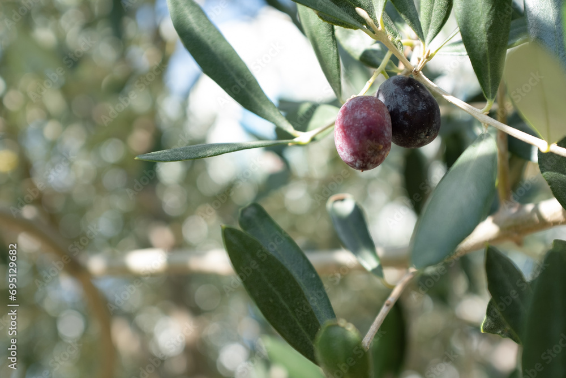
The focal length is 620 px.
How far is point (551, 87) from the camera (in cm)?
15.7
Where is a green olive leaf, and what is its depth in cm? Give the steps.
Location: (456, 204)
Opposite edges: (417, 267), (493, 140)
Size in the image = sqrt((493 - 417)**2 + (267 - 140)**2) = 148 px
Actual size ~ 4.0 cm
Depth = focal length * actual size / size in the image = 620 * 4.0 / 148 = 16.8 cm
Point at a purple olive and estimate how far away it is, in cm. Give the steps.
Location: (363, 132)
Opposite edges: (362, 171), (364, 95)
Size in the image = sqrt((364 - 362)**2 + (171 - 95)**2) = 76 px
Actual size ~ 2.2 cm
Depth = focal length * actual size / size in the image = 620 * 2.2 / 76 = 17.9 cm
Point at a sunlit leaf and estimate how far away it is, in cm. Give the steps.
Location: (206, 150)
Opposite edges: (136, 158), (292, 141)
Size in the image = sqrt((292 - 136)**2 + (158 - 141)**2) = 157 px
Actual size ~ 4.7 cm
Depth = focal length * actual size / size in the image = 620 * 4.7 / 157 = 18.6 cm
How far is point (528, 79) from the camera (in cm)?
15.5
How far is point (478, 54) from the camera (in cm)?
18.7
